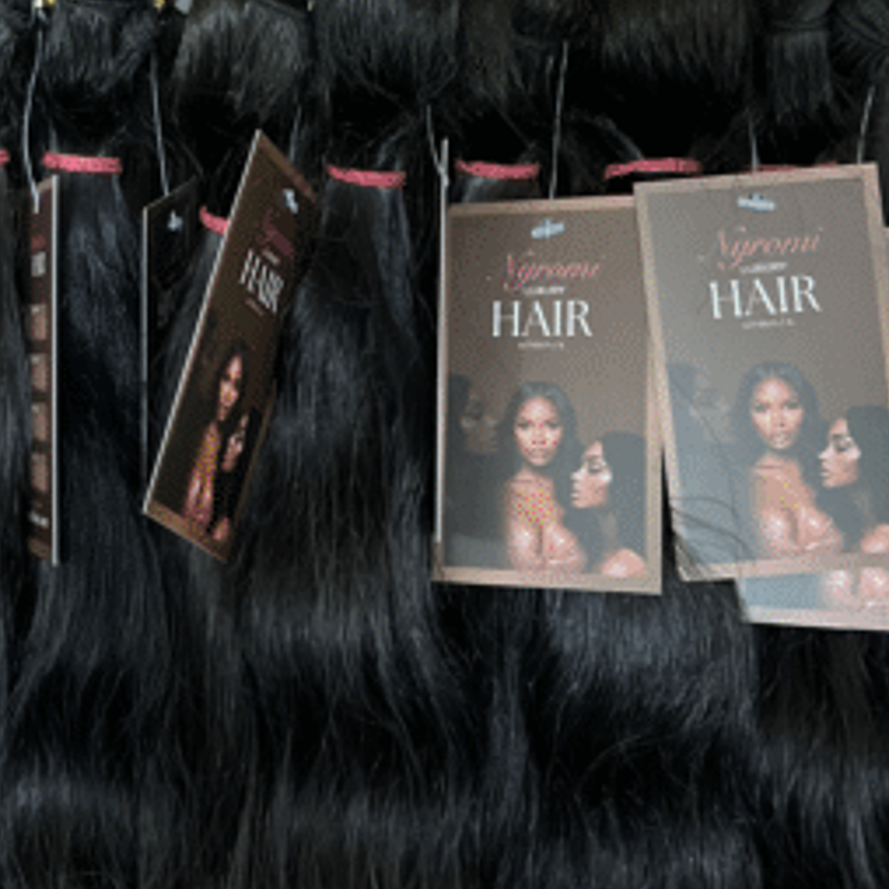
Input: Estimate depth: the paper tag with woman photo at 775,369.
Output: Approximately 24.1in.
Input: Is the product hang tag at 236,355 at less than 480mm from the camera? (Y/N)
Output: N.
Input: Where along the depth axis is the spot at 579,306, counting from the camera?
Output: Approximately 24.9in.
